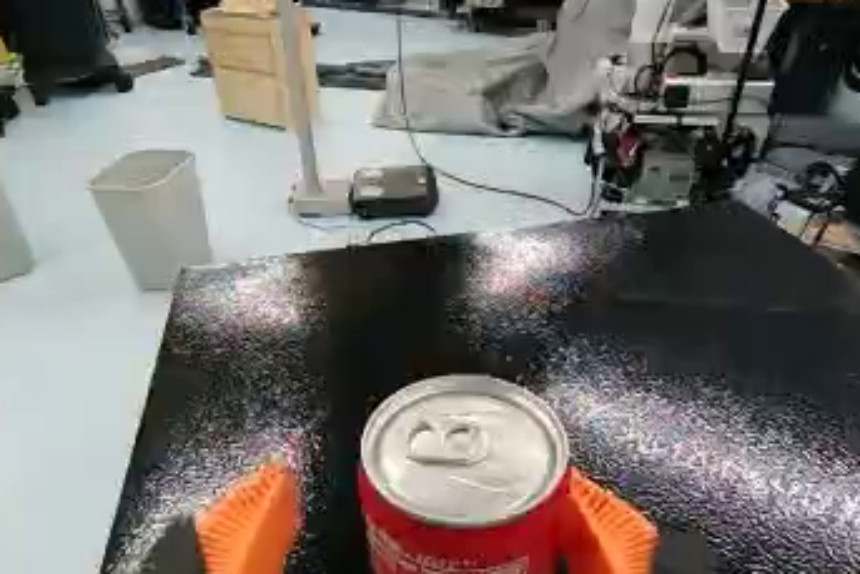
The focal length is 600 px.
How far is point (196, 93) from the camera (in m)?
4.084
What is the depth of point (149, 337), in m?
1.824
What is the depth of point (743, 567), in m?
0.244
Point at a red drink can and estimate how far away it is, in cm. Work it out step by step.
Pixel: (457, 565)
Edge pixels: (369, 543), (560, 543)
Span in the image = 560 − 369 = 191 px
Actual span ≈ 5.2 cm
Distance = focal length × actual span / span in the image = 600 × 5.2 / 191 = 16.3 cm
